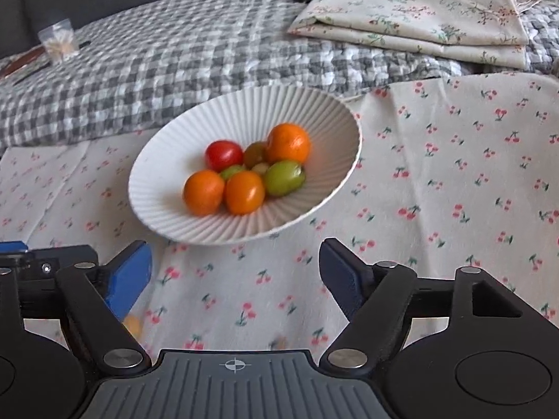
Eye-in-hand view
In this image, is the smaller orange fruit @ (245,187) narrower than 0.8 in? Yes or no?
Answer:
No.
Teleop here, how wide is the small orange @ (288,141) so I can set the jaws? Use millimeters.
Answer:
The true width of the small orange @ (288,141) is 37 mm.
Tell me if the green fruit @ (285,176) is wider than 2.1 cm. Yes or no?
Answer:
Yes.
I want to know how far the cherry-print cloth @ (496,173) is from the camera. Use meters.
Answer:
The cherry-print cloth @ (496,173) appears at a camera distance of 0.271 m.
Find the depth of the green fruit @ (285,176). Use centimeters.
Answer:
The camera is separated from the green fruit @ (285,176) by 30.5 cm.
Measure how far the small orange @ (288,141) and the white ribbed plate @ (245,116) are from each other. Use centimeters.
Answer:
The distance of the small orange @ (288,141) from the white ribbed plate @ (245,116) is about 10.0 cm.
